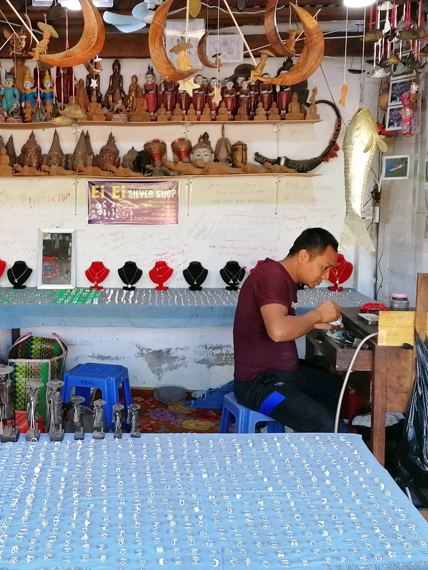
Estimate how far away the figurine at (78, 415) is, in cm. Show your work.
Endpoints: (77, 395), (77, 440)
Real span ≈ 12.5 cm
Apparent span = 440 - 395 = 45 px
Focal length ≈ 740 px
Depth = focal length * real span / apparent span = 740 * 12.5 / 45 = 205.6 cm
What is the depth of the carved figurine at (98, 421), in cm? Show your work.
Endpoints: (99, 398), (99, 439)
Real span ≈ 12.0 cm
Apparent span = 439 - 398 = 41 px
Depth = focal length * real span / apparent span = 740 * 12.0 / 41 = 216.6 cm
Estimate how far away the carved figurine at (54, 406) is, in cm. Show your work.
Endpoints: (55, 379), (55, 441)
Real span ≈ 18.3 cm
Apparent span = 441 - 379 = 62 px
Depth = focal length * real span / apparent span = 740 * 18.3 / 62 = 218.4 cm
